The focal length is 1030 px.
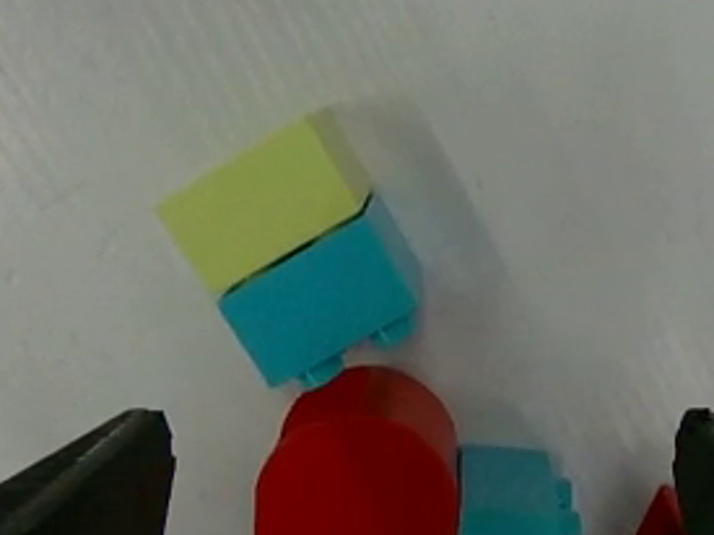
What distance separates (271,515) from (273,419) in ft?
0.106

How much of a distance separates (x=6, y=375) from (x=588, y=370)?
125mm

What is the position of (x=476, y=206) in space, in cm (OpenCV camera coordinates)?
(2.4, -1.2, 20.8)

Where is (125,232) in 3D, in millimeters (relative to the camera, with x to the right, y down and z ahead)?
(-48, -7, 216)

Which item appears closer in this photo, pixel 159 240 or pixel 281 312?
pixel 281 312

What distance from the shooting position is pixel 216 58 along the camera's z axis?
0.206 meters

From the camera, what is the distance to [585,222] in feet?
0.676

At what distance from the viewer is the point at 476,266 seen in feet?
0.689

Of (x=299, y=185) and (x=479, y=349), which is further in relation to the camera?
(x=479, y=349)

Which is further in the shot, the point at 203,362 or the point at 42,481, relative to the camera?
the point at 203,362

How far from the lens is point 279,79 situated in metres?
0.206

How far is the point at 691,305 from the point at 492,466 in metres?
0.053

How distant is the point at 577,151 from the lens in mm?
203

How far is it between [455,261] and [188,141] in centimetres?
6.0

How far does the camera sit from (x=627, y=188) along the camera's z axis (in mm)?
204

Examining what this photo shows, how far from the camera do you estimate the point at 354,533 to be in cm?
19.1

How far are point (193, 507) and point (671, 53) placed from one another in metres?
0.139

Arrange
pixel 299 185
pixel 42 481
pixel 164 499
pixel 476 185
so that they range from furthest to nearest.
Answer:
pixel 476 185, pixel 299 185, pixel 164 499, pixel 42 481

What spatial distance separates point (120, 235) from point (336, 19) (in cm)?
6.3

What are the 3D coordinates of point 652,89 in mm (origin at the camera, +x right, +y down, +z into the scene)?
(59, -35, 200)

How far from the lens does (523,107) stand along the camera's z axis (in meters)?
0.203

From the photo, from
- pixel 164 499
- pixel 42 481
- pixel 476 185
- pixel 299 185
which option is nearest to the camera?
pixel 42 481

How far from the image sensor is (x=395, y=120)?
20.6 centimetres
